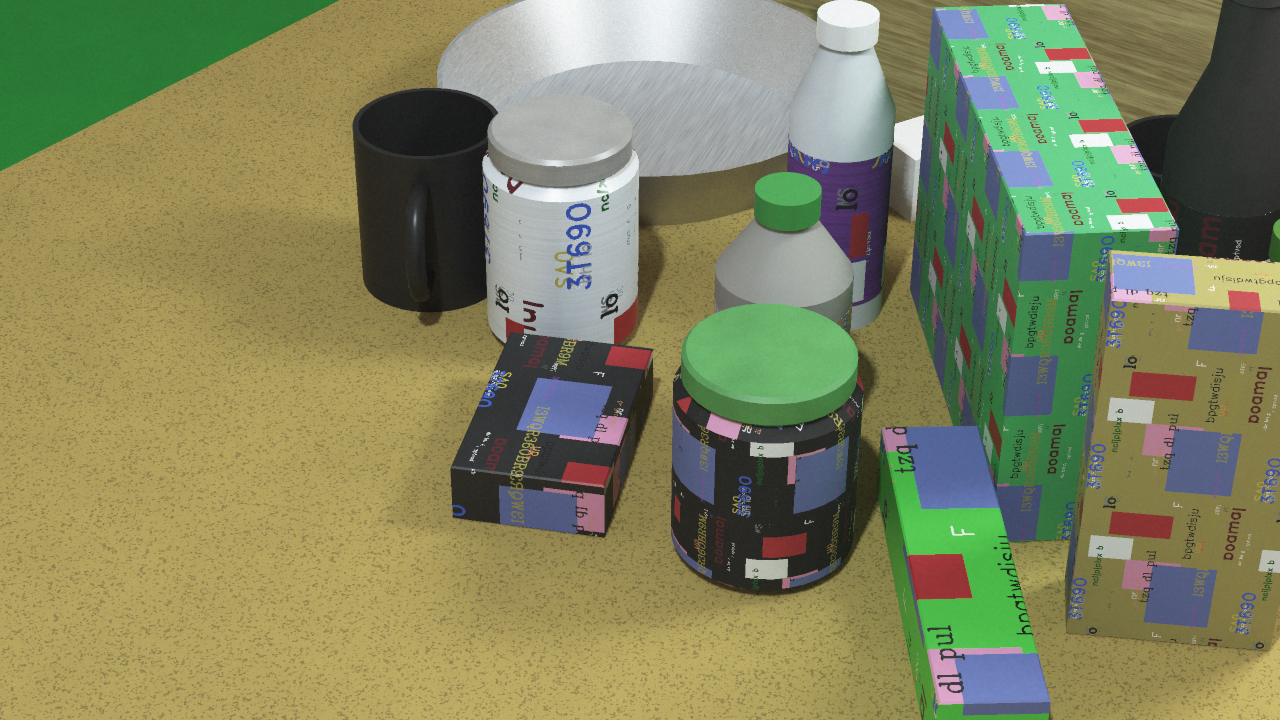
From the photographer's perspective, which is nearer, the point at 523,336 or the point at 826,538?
the point at 826,538

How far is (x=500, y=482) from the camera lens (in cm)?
109.2

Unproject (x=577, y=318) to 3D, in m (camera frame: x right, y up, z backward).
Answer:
(-0.031, 0.021, -1.196)

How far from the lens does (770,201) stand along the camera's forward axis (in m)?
1.071

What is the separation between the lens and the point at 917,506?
3.468 feet

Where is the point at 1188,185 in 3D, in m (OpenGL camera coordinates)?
(0.253, 0.081, -1.115)

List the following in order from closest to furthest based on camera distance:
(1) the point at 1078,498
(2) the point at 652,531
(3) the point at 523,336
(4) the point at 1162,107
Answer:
(1) the point at 1078,498, (2) the point at 652,531, (3) the point at 523,336, (4) the point at 1162,107

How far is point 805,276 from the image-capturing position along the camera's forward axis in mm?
1080

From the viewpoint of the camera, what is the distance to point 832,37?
115.9 centimetres

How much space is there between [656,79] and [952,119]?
1.144 feet

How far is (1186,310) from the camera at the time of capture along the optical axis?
3.104 feet

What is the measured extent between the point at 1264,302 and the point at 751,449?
0.219 metres

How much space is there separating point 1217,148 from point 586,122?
0.301 meters

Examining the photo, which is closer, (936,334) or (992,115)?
(992,115)

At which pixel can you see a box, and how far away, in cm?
(956,578), 101.6 cm

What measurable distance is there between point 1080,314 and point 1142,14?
0.735 m

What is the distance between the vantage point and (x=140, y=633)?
1042 mm

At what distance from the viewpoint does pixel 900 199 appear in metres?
1.332
